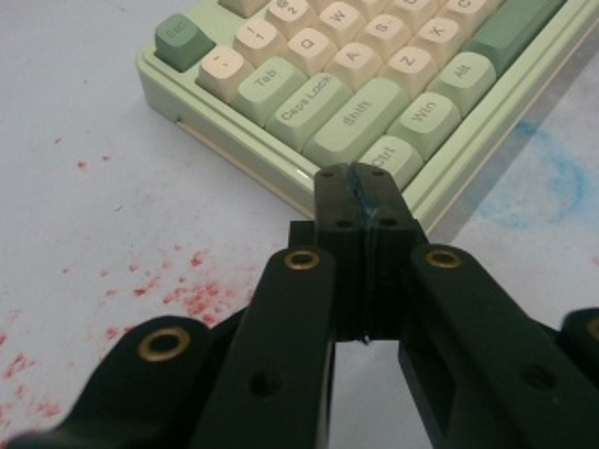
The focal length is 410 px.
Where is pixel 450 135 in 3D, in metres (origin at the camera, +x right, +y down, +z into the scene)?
(0.054, -0.032, 0.141)

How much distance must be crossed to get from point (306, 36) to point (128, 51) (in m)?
0.121

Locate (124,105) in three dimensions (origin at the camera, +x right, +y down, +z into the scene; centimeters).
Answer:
(-8.8, -6.0, 21.1)

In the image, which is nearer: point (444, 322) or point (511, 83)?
point (444, 322)

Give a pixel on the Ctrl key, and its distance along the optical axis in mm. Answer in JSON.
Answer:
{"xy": [390, 158], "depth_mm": 131}

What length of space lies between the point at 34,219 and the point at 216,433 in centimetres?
17.8

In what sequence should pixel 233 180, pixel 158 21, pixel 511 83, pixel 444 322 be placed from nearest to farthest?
1. pixel 444 322
2. pixel 511 83
3. pixel 233 180
4. pixel 158 21

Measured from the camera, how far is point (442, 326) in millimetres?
64

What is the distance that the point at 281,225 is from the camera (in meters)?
0.161

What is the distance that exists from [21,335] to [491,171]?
191mm

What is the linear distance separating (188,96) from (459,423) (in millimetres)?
151

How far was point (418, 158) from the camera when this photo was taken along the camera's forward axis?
133 mm

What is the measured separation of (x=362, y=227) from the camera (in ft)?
0.286

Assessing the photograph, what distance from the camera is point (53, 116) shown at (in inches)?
8.53

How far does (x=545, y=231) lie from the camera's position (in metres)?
0.139

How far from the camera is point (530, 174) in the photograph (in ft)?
0.490

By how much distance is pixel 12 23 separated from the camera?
264mm

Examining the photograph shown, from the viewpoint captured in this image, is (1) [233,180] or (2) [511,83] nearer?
(2) [511,83]
